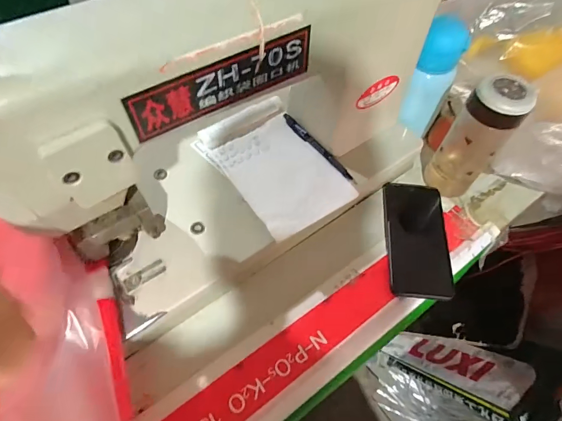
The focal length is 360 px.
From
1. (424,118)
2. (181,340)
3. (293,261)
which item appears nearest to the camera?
(181,340)

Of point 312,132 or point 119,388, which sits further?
point 312,132

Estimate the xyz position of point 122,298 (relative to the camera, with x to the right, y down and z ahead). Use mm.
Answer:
(-169, 95, 384)

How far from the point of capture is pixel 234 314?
1.410 ft

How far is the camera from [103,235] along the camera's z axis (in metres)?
0.350

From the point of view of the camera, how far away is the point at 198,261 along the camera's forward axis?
1.367 feet

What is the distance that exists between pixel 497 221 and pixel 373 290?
0.218 m

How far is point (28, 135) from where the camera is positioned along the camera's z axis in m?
0.227

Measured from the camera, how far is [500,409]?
70.6 centimetres

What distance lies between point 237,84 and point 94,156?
0.410 feet

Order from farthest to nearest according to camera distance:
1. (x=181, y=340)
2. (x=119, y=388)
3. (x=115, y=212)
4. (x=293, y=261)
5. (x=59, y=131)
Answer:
(x=293, y=261), (x=181, y=340), (x=115, y=212), (x=119, y=388), (x=59, y=131)

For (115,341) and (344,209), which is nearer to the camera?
(115,341)

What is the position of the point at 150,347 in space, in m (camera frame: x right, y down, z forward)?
(-0.149, 0.157, 0.410)

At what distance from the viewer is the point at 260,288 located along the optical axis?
1.447 ft

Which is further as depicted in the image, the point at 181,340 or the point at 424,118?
the point at 424,118

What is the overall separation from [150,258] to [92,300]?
0.248ft

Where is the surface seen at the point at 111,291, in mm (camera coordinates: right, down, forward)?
(-180, 86, 380)

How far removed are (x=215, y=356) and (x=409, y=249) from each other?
15.71 inches

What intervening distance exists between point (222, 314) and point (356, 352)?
6.42 inches

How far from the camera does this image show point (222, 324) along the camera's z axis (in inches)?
16.71

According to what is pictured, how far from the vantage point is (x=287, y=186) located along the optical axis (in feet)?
1.519

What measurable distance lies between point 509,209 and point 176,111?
48.0 cm

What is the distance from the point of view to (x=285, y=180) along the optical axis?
46.7 cm
